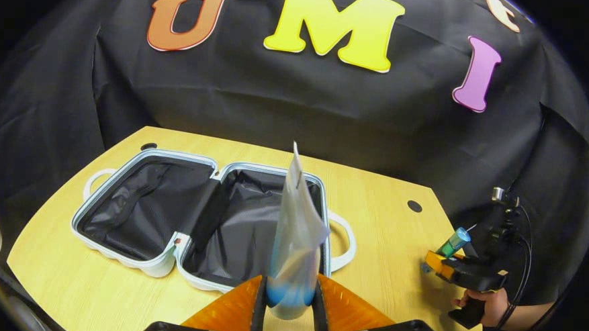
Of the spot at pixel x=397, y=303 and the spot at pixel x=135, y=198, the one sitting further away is the spot at pixel x=135, y=198.
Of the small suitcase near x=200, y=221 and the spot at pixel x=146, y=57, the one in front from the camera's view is the small suitcase near x=200, y=221.
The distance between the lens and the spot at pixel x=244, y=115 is 61.5 cm.
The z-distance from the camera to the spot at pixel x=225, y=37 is 47.9 cm.
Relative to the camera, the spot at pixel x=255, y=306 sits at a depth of 8.6 cm.
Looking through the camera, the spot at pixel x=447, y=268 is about 24.9 cm away.
